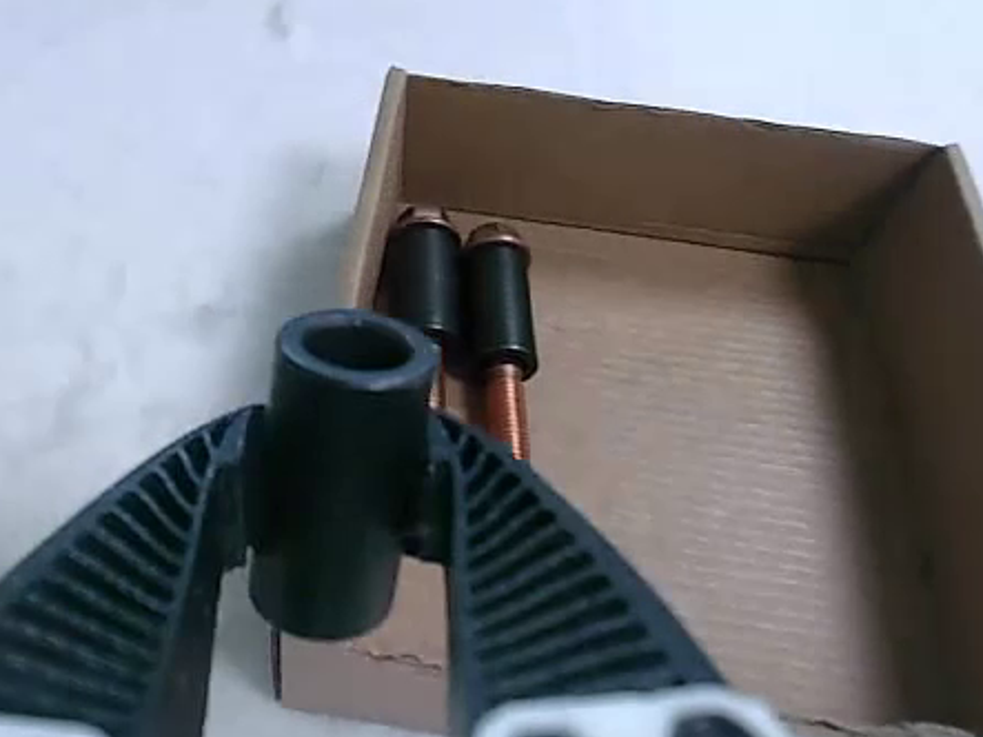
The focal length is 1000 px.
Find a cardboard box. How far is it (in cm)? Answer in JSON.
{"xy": [642, 158], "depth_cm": 27.7}
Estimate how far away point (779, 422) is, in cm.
26.3
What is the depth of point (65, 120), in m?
0.327
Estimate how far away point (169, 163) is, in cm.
31.6
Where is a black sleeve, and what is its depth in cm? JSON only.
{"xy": [349, 394], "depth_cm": 11.4}
